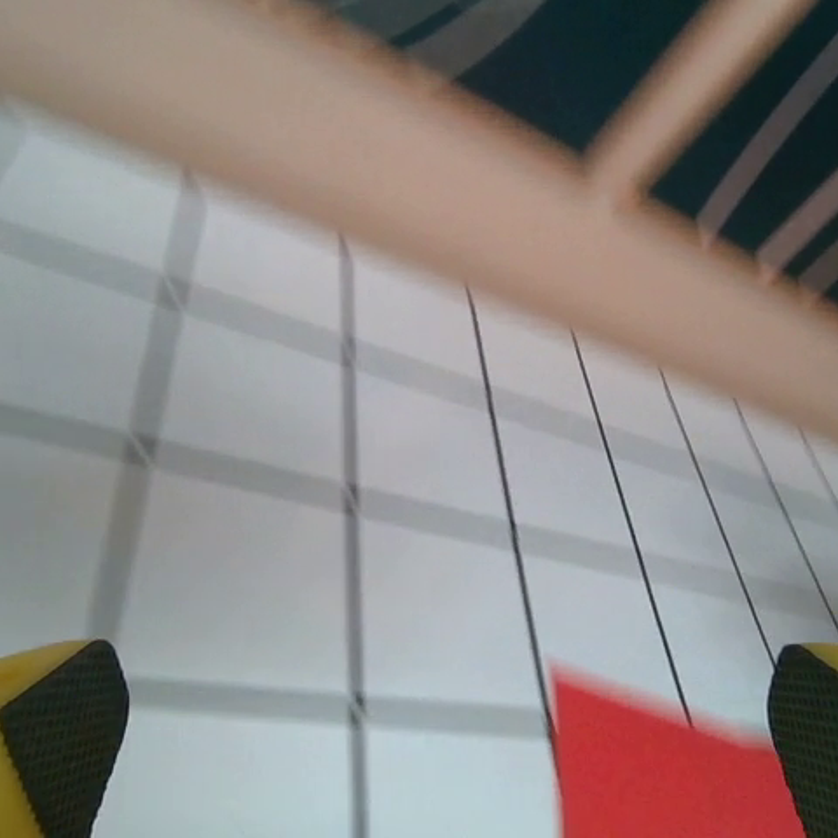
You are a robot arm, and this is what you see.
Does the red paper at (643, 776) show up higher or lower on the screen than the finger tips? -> Lower
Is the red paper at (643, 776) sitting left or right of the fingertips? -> Right
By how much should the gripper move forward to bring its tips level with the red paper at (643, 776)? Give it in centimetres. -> About 15.4 centimetres
